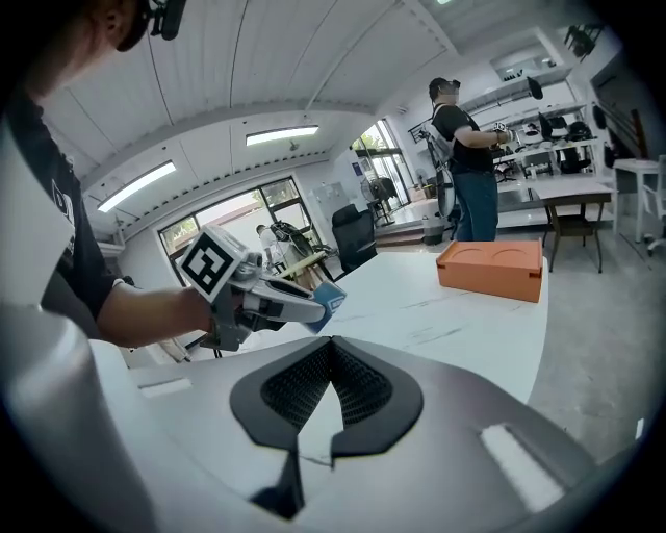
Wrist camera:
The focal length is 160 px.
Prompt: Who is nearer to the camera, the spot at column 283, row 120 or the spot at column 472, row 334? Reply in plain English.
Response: The closer one is the spot at column 472, row 334.

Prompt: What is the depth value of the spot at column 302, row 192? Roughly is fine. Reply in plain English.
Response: It's roughly 3.8m from the lens.

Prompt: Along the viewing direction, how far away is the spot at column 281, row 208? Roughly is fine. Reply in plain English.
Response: The spot at column 281, row 208 sits about 3.8m away.

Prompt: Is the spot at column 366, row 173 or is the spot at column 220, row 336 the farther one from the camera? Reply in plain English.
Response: My answer is the spot at column 366, row 173.

